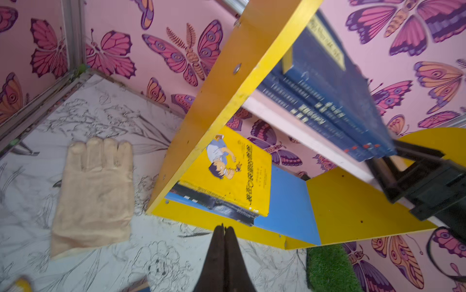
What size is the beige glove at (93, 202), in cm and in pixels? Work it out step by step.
True size ~ 23.8 cm
Opposite edges: (90, 248), (98, 138)
Apparent size = sqrt((98 - 90)**2 + (248 - 138)**2) = 110 px
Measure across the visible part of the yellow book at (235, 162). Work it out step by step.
True size ~ 14.6 cm
Opposite edges: (222, 199), (245, 138)
Apparent size = sqrt((245 - 222)**2 + (199 - 138)**2) = 65 px
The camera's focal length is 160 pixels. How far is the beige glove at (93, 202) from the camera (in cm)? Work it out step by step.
Distance from the camera = focal length * true size / apparent size = 160 * 23.8 / 110 = 34.6 cm
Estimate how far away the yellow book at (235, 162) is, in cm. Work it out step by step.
Distance from the camera = focal length * true size / apparent size = 160 * 14.6 / 65 = 35.9 cm
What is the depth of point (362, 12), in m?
0.407
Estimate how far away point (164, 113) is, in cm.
60.8
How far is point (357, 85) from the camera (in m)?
0.220
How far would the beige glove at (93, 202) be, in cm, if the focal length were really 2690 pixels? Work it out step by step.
Distance from the camera = focal length * true size / apparent size = 2690 * 23.8 / 110 = 582.0 cm
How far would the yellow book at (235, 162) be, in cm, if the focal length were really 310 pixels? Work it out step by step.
Distance from the camera = focal length * true size / apparent size = 310 * 14.6 / 65 = 69.6 cm
